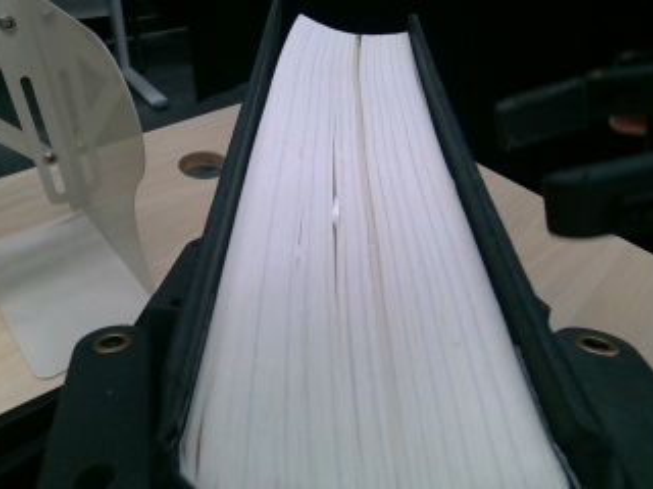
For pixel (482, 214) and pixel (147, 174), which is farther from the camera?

pixel (147, 174)

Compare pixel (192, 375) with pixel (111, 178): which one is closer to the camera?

pixel (192, 375)

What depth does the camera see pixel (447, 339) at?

7.2 cm

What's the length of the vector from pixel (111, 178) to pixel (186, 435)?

23.7 cm

